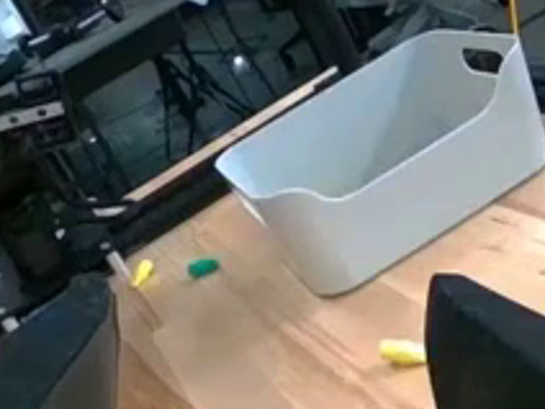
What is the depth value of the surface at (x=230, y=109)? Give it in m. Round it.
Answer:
Maybe 3.52 m.
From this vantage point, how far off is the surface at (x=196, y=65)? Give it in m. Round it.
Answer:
Close to 3.42 m.
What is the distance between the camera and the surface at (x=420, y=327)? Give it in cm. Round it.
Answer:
45 cm from the camera.
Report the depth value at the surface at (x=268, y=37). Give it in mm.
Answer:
3502 mm.
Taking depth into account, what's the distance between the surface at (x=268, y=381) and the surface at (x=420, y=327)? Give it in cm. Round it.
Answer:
The distance is about 9 cm.
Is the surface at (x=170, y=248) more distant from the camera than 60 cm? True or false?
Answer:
true
